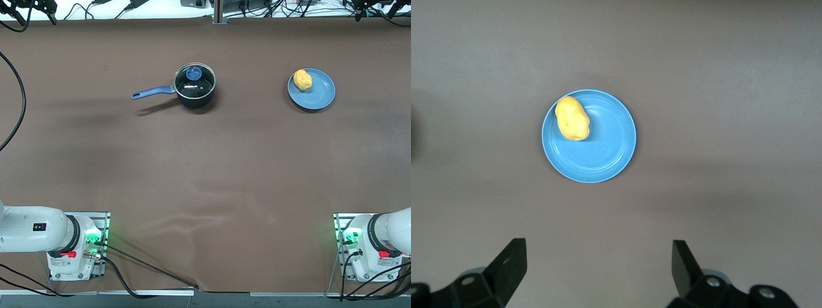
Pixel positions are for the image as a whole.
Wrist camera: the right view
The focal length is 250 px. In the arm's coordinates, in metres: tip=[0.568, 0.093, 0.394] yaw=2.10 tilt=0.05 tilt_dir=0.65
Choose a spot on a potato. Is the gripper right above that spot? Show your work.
Potato: at (572, 119)
Going straight down, the gripper lands at: (610, 154)
Offset right in the picture ≈ -0.072 m
Offset up in the picture ≈ 0.077 m
Picture right, in the arm's axes = (cos(yaw), sin(yaw)) = (cos(2.10), sin(2.10)) = (-0.505, 0.863)
Picture up, in the arm's axes = (-sin(yaw), cos(yaw)) = (-0.863, -0.505)
Move = offset right × picture right + offset up × picture up = -0.072 × (-0.505, 0.863) + 0.077 × (-0.863, -0.505) = (-0.030, -0.101) m
Target = tip + move = (0.568, 0.093) + (-0.030, -0.101) = (0.538, -0.008) m
Distance to move = √((-0.030)² + (-0.101)²) = 0.105 m
Lined up (within 0.02 m)? 0.105 ≥ 0.02, so no
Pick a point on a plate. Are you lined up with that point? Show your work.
Plate: at (603, 154)
Going straight down, the gripper lands at: (610, 154)
Offset right in the picture ≈ -0.014 m
Offset up in the picture ≈ -0.001 m
Picture right, in the arm's axes = (cos(yaw), sin(yaw)) = (cos(2.10), sin(2.10)) = (-0.505, 0.863)
Picture up, in the arm's axes = (-sin(yaw), cos(yaw)) = (-0.863, -0.505)
Move = offset right × picture right + offset up × picture up = -0.014 × (-0.505, 0.863) + (-0.001) × (-0.863, -0.505) = (0.008, -0.012) m
Target = tip + move = (0.568, 0.093) + (0.008, -0.012) = (0.576, 0.081) m
Distance to move = √(0.008² + (-0.012)²) = 0.014 m
Lined up (within 0.02 m)? 0.014 < 0.02, so yes
